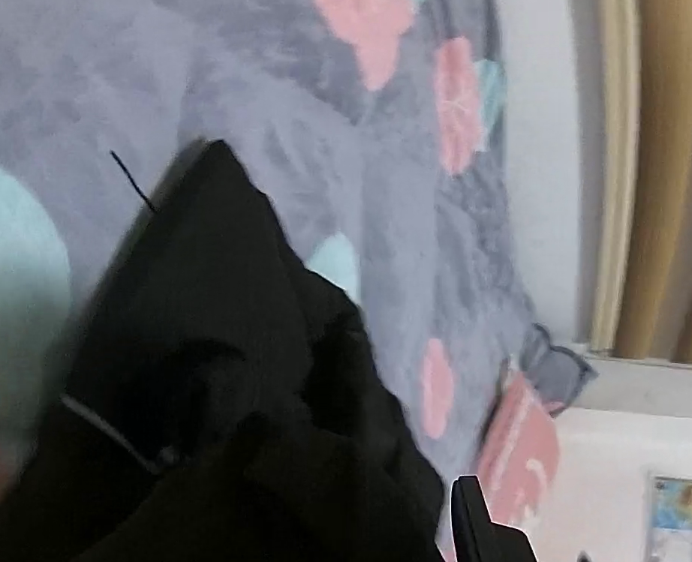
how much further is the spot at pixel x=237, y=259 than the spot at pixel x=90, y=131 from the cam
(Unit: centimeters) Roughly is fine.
5 centimeters
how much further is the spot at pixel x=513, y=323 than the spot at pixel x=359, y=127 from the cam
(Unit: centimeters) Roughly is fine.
59 centimeters
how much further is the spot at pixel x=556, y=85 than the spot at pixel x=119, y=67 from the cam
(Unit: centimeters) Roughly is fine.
52 centimeters
